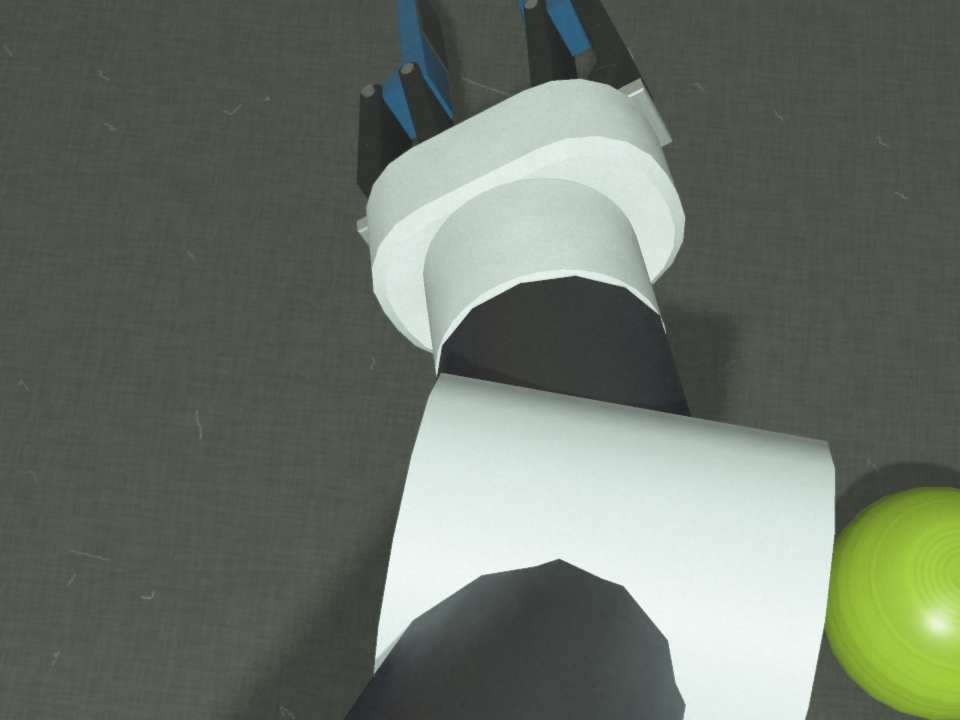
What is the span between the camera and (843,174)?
638 millimetres

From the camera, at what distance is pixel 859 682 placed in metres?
0.525

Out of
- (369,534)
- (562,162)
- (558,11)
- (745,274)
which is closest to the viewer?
(562,162)

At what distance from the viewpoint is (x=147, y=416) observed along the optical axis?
599mm

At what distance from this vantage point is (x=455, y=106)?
0.652m

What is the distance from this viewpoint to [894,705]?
1.709ft

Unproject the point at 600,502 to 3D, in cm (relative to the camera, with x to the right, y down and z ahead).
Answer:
(2.4, 2.8, 30.5)

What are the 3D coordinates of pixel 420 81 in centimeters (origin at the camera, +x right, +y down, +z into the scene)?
(-1.9, -8.8, 48.8)

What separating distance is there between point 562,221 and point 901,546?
194 millimetres

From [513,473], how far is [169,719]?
29.4 centimetres

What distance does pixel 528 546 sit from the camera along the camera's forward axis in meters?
0.302

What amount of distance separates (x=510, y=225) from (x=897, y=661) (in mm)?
217

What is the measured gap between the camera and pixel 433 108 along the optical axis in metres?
0.478

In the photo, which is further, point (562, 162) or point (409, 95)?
point (409, 95)

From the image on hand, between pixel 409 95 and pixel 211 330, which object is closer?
pixel 409 95

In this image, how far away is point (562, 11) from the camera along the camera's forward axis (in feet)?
1.592

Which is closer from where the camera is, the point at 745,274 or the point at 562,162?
the point at 562,162

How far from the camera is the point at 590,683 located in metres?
0.282

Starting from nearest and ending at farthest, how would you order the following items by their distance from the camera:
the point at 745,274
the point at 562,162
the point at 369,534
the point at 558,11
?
the point at 562,162 → the point at 558,11 → the point at 369,534 → the point at 745,274

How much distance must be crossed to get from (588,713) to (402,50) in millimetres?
291

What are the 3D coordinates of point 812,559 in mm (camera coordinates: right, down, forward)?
(65, 39, 300)

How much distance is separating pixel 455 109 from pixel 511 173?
25.4 cm

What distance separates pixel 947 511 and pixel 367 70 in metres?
0.304
